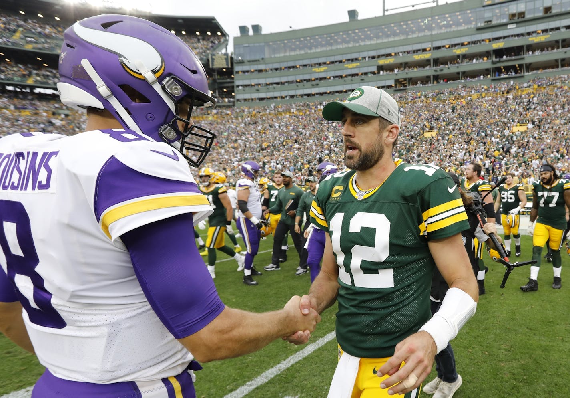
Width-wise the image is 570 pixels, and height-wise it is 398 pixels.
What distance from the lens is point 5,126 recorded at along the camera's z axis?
27.4 metres

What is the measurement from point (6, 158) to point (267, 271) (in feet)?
25.0

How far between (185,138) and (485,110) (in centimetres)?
3767

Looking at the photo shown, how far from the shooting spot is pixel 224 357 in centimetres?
109

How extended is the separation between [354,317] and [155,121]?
1.58 m

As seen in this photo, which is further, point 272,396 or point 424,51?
point 424,51

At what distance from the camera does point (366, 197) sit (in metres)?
2.08

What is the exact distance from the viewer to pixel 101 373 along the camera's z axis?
1068mm

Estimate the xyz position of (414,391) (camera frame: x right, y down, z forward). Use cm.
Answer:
(76, 112, 196)

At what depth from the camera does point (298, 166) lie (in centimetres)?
3091

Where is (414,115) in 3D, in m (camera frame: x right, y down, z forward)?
(13.85, -8.95, 35.91)

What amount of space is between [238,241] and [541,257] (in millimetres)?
9336

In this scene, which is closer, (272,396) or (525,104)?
(272,396)

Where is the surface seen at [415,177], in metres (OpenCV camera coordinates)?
(0.76, -0.13, 1.95)

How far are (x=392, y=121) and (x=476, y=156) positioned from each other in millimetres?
26814

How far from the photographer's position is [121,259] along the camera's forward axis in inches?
41.2

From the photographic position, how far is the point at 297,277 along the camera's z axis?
7844 mm

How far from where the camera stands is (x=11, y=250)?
1181 mm

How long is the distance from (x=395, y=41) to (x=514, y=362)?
168 feet

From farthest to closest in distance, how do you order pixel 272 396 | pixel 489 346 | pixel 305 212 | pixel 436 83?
pixel 436 83, pixel 305 212, pixel 489 346, pixel 272 396

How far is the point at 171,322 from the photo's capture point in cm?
103

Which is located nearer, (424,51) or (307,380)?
(307,380)

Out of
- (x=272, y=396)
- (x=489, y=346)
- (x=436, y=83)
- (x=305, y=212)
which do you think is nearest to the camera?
(x=272, y=396)
